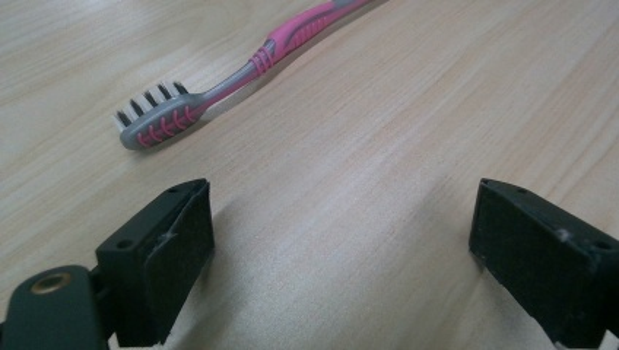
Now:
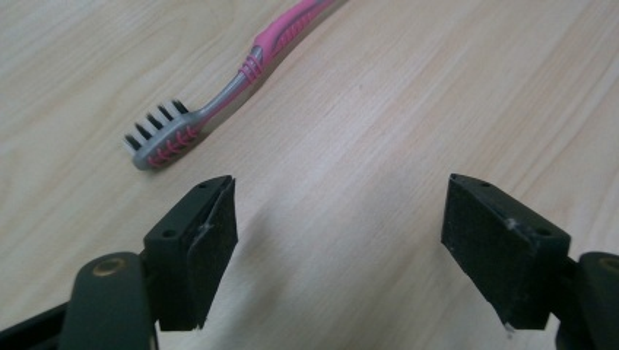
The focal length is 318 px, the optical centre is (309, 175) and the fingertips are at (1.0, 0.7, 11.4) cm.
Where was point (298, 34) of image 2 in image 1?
[313, 37]
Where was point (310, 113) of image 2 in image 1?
[319, 109]
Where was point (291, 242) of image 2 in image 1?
[287, 241]
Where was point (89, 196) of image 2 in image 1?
[65, 174]
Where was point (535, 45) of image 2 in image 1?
[554, 64]
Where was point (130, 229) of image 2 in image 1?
[103, 213]
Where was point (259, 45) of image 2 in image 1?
[272, 39]
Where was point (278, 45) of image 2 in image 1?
[291, 43]
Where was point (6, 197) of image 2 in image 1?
out of view
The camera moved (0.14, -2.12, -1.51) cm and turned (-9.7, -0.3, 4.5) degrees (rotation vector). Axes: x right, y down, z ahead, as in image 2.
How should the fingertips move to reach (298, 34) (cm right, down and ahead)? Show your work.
In image 1: (313, 37)
Lens distortion: small
Corrected for the turn = (313, 37) rotated by (9.7, 0.3, -4.5) degrees = (301, -33)
Parallax in y = -33 − 34 = -67 px
Pixels from centre = -33 − 175 = -208 px
Depth = (focal length × move down − pixels from centre × move ahead) ÷ parallax = (318 × (-2.12) − (-208) × (-1.51)) ÷ (-67) = (-674.16 − 314.08) ÷ (-67) = -988.24 ÷ (-67) = 14.7 cm
Right of the camera = (x − centre x) × depth ÷ focal length = (298 − 309) × 14.7 ÷ 318 = -0.5 cm
Down from the camera = (y − centre y) × depth ÷ focal length = (34 − 175) × 14.7 ÷ 318 = -6.5 cm
Offset = (right, down, depth) − fingertips = (-0.5, -6.5, 14.7) − (1.0, 0.7, 11.4) = (-1.5, -7.2, 3.3) cm
Between the fingers? no
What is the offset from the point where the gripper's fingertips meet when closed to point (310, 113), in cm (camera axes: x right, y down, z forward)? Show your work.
In image 1: (319, 109)
Lens distortion: small
Corrected for the turn = (319, 109) rotated by (9.7, 0.3, -4.5) degrees = (314, 50)
Parallax in y = 50 − 113 = -63 px
Pixels from centre = 50 − 175 = -125 px
Depth = (focal length × move down − pixels from centre × move ahead) ÷ parallax = (318 × (-2.12) − (-125) × (-1.51)) ÷ (-63) = (-674.16 − 188.75) ÷ (-63) = -862.91 ÷ (-63) = 13.7 cm
Right of the camera = (x − centre x) × depth ÷ focal length = (310 − 309) × 13.7 ÷ 318 = 0.0 cm
Down from the camera = (y − centre y) × depth ÷ focal length = (113 − 175) × 13.7 ÷ 318 = -2.7 cm
Offset = (right, down, depth) − fingertips = (0.0, -2.7, 13.7) − (1.0, 0.7, 11.4) = (-1.0, -3.4, 2.3) cm
Between the fingers? no
